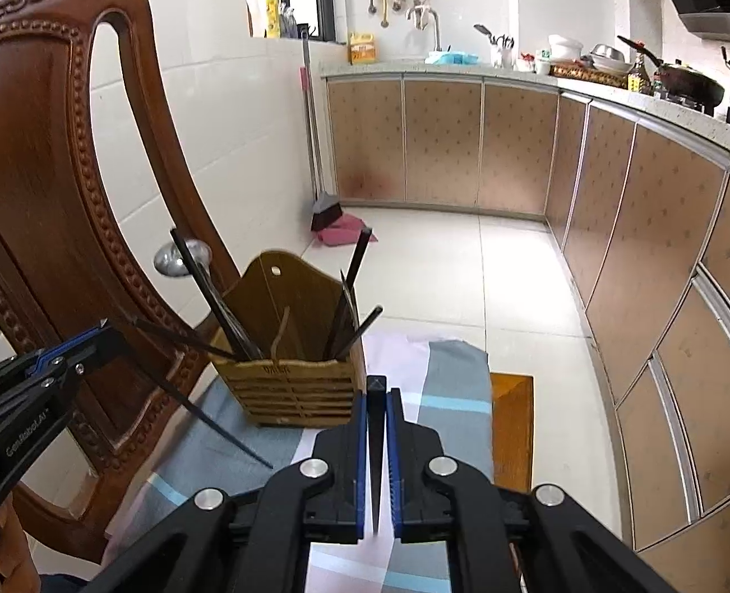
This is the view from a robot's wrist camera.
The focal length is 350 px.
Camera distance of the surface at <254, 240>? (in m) 1.12
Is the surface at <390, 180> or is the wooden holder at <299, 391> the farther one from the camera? surface at <390, 180>
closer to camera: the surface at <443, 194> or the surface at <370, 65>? surface at <370, 65>
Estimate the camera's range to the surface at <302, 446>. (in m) 0.36
